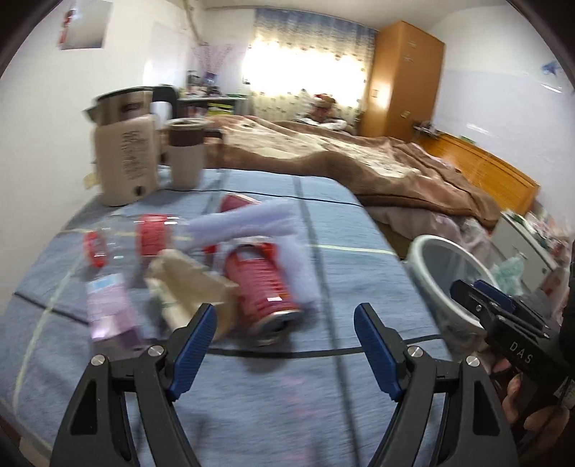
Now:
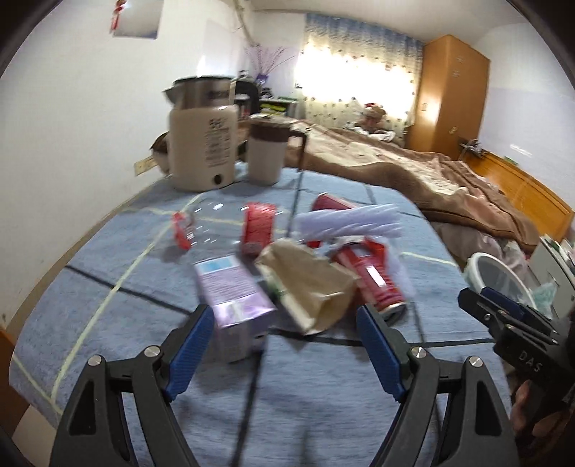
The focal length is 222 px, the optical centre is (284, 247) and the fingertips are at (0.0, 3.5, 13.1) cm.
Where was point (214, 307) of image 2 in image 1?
[94, 323]
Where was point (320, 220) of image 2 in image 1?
[202, 225]
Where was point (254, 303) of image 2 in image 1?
[124, 318]
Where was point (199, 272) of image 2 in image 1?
[88, 290]
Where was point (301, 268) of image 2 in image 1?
[185, 278]
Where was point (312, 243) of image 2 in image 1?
[209, 248]
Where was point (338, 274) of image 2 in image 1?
[214, 283]
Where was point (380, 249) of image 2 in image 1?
[268, 250]
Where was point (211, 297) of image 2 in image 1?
[93, 314]
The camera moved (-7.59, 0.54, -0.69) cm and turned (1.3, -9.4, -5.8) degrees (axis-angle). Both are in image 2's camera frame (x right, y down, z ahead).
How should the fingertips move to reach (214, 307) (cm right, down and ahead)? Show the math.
Same point in image 1: (94, 323)
Lens distortion: too large to triangulate
Depth by eye ≈ 13.2 cm
Right of the camera ≈ -4.4 cm
Down from the camera ≈ 3.8 cm
From the fingertips = (right, down, depth) − fingertips = (-4.4, 3.8, 13.2) − (0.0, 3.5, 13.1) = (-4.4, 0.3, 0.1) cm
If I closed now, would that point be between the fingertips? maybe
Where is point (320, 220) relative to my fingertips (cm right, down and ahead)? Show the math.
Same point in image 1: (202, 225)
Lens distortion: small
Without the rotation = (202, 225) rotated by (-1.3, 9.4, 5.8) degrees = (244, 225)
Shift in x = 244 − 320 = -76 px
Pixels from centre = 244 − 284 = -40 px
Depth = (focal length × move right − pixels from centre × move ahead) ÷ shift = (222 × (-7.59) − (-40) × (-0.69)) ÷ (-76) = (-1684.98 − 27.6) ÷ (-76) = -1712.58 ÷ (-76) = 22.5 cm
Right of the camera = (x − centre x) × depth ÷ focal length = (320 − 284) × 22.5 ÷ 222 = 3.6 cm
Down from the camera = (y − centre y) × depth ÷ focal length = (220 − 247) × 22.5 ÷ 222 = -2.7 cm
From the fingertips = (right, down, depth) − fingertips = (3.6, -2.7, 22.5) − (0.0, 3.5, 13.1) = (3.6, -6.2, 9.4) cm
If I closed now, would that point be between the fingertips? no
